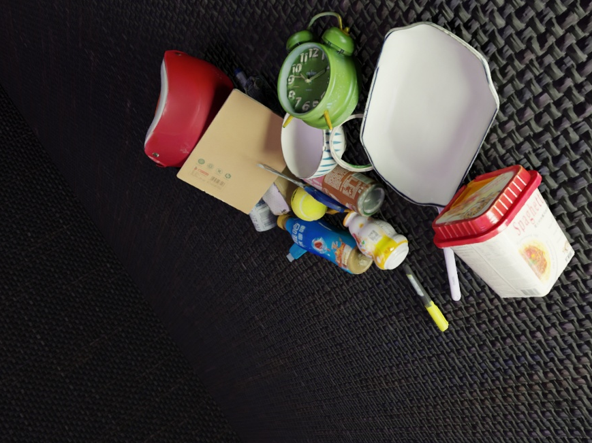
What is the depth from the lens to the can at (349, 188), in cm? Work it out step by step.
Opposite edges: (309, 178), (378, 212)
Real size parallel to the image plane ≈ 12.0 cm
Size in the image = √((378 − 309)² + (212 − 178)²) = 77 px
Focal length ≈ 630 px
Depth = focal length × real size ÷ size in the image = 630 × 12.0 ÷ 77 = 98.2 cm
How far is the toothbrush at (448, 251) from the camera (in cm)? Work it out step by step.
Opposite edges: (440, 207), (457, 301)
Real size parallel to the image plane ≈ 13.4 cm
Size in the image = √((457 − 440)² + (301 − 207)²) = 96 px
Depth = focal length × real size ÷ size in the image = 630 × 13.4 ÷ 96 = 87.9 cm
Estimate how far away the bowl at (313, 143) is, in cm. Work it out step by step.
Opposite edges: (301, 120), (301, 179)
Real size parallel to the image plane ≈ 8.9 cm
Size in the image = 179 − 120 = 59 px
Depth = focal length × real size ÷ size in the image = 630 × 8.9 ÷ 59 = 95.0 cm
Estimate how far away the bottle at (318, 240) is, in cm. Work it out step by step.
Opposite edges: (277, 217), (371, 264)
Real size parallel to the image plane ≈ 18.7 cm
Size in the image = √((371 − 277)² + (264 − 217)²) = 105 px
Depth = focal length × real size ÷ size in the image = 630 × 18.7 ÷ 105 = 112.2 cm
